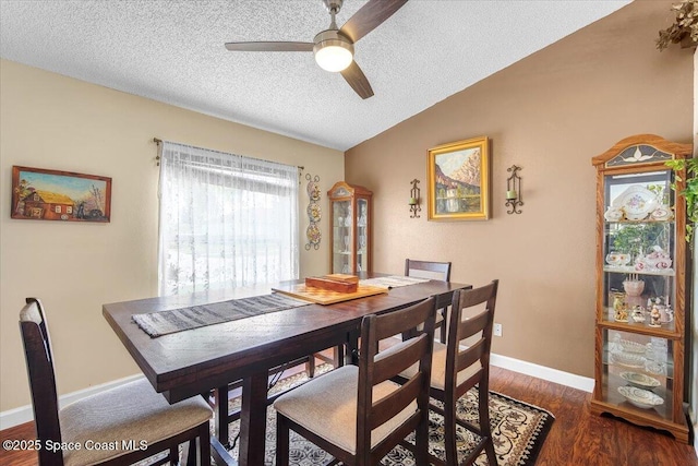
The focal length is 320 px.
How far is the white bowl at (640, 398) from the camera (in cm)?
207.6
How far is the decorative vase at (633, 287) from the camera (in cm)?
215.2
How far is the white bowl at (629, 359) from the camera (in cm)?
216.2
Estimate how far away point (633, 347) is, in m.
2.17
